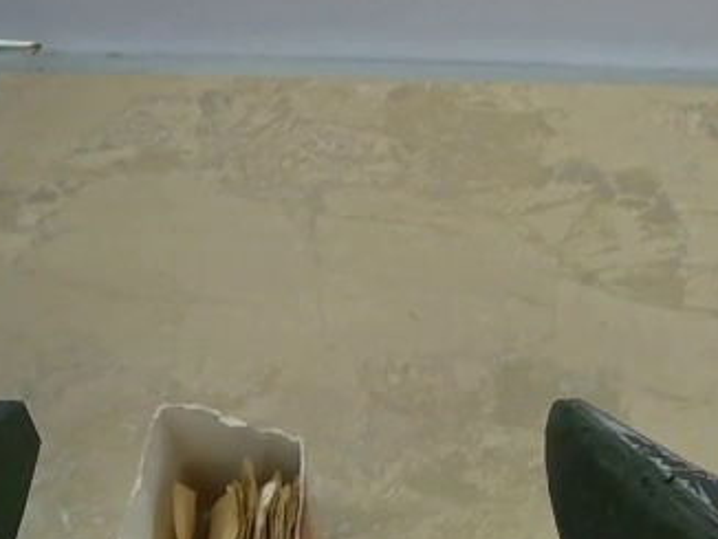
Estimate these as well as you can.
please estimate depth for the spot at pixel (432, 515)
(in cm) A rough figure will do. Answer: About 43 cm from the camera.
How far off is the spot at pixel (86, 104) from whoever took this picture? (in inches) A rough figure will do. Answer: Roughly 22 in.
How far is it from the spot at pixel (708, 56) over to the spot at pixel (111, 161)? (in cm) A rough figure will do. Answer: ~42 cm
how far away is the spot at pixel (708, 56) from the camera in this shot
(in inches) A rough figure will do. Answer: 24 in.
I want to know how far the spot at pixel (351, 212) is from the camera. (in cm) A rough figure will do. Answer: Depth: 53 cm.
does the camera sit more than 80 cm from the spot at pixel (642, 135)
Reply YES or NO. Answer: NO.
